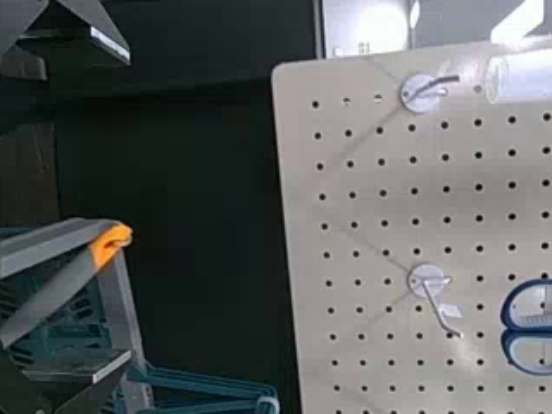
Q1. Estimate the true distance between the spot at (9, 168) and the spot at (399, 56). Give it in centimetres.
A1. About 39.0 cm

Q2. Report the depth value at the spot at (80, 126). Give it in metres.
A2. About 0.431 m

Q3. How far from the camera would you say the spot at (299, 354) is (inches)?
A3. About 15.3 in

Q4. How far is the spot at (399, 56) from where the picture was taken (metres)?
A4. About 0.324 m

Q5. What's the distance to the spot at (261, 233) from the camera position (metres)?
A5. About 0.398 m

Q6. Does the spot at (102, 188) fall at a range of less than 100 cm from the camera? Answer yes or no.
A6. Yes

